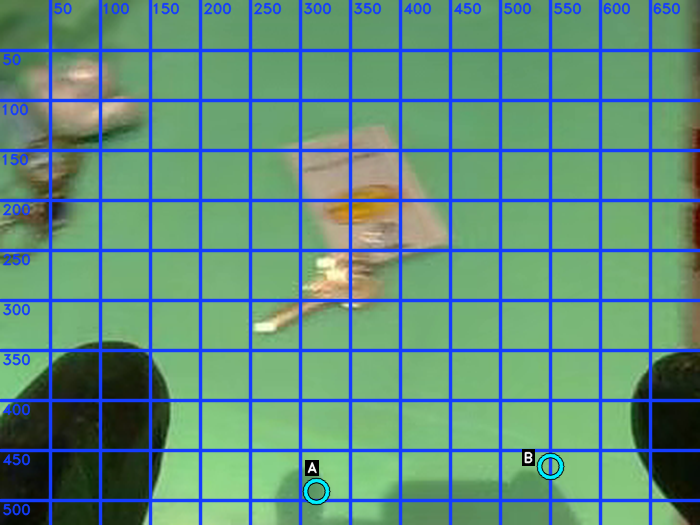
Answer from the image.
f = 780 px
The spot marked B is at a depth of 10.4 inches.
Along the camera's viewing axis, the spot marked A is 10.2 inches out.
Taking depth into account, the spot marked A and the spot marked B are 3.2 inches apart.
